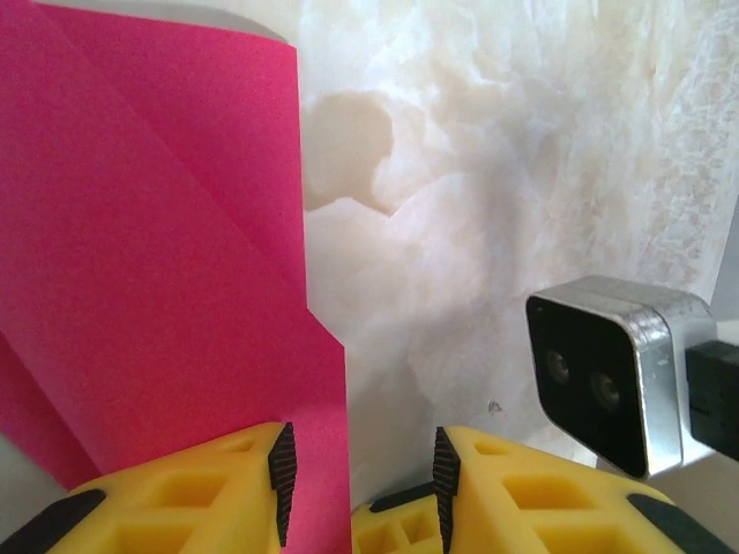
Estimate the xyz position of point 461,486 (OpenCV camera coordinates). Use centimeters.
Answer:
(1.7, 3.5, 7.6)

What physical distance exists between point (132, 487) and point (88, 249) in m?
0.04

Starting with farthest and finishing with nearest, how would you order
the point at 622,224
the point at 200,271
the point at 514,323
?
the point at 622,224 > the point at 514,323 > the point at 200,271

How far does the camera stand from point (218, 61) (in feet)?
0.25

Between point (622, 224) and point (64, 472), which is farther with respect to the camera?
point (622, 224)

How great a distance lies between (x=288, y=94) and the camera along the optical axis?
87 millimetres

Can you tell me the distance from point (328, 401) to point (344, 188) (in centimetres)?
5.0

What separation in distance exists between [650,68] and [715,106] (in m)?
0.17

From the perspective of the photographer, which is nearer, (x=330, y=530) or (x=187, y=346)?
(x=187, y=346)

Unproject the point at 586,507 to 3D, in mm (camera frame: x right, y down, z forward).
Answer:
(32, 32, 63)

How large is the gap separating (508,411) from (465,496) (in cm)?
13.1

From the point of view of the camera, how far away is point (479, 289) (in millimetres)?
158

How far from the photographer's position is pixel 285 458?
3.47 inches

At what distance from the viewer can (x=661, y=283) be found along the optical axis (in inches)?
13.37

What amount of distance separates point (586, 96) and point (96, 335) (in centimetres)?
19.7

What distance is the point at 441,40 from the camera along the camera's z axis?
120mm

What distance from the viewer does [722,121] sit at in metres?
0.37

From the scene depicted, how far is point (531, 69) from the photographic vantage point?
0.15m

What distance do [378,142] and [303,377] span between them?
2.32 inches

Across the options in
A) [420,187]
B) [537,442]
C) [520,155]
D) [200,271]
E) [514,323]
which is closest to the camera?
[200,271]

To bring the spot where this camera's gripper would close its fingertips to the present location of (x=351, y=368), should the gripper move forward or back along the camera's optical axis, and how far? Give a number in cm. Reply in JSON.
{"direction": "forward", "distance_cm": 2.7}

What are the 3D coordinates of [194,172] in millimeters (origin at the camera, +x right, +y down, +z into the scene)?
(-29, -19, 78)

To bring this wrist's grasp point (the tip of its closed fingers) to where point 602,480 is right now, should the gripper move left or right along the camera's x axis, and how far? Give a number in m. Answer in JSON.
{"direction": "right", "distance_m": 0.035}

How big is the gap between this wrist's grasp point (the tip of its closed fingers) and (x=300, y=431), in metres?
0.02

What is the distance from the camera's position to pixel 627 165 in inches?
9.36

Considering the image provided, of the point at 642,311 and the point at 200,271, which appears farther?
the point at 642,311

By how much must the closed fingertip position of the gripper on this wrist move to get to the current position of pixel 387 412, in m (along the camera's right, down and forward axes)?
(0.007, 0.005, 0.042)
